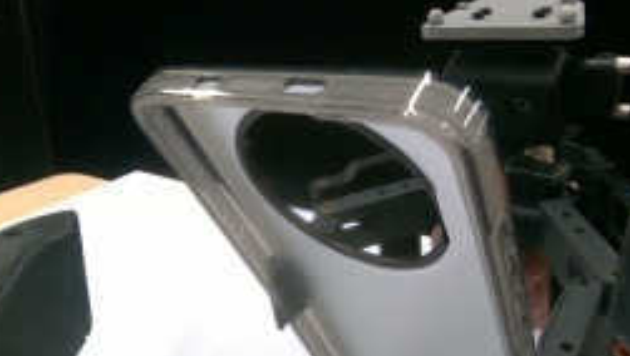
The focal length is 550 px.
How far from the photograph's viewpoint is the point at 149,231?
0.471 metres

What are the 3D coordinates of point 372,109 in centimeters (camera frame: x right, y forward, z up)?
(0.9, 8.4, 1.0)

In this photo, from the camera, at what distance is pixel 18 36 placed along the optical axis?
129.3cm

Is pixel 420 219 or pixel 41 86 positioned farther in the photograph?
pixel 41 86

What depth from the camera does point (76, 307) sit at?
0.082m

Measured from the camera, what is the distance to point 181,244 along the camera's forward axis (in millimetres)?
457

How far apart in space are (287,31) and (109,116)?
0.592m

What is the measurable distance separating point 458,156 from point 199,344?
0.937ft

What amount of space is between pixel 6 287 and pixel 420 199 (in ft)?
0.542

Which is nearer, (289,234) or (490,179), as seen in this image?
(490,179)

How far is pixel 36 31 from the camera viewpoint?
1334 millimetres

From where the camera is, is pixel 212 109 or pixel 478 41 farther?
pixel 478 41

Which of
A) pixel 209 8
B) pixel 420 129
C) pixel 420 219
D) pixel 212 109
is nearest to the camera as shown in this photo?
pixel 420 129

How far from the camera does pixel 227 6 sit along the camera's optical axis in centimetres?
132.1

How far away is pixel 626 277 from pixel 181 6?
140.9cm

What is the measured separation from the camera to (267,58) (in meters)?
1.325

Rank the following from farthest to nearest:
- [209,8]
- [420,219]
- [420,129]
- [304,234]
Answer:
1. [209,8]
2. [420,219]
3. [304,234]
4. [420,129]

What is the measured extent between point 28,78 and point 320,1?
0.747 meters

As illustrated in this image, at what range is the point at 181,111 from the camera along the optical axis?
122 mm

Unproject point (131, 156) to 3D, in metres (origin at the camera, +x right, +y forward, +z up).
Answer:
(-0.522, 1.530, 0.060)

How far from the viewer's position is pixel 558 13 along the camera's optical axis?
0.187 m

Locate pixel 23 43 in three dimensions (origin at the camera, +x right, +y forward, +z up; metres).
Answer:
(-0.710, 1.304, 0.327)

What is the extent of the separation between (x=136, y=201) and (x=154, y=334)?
22.8cm
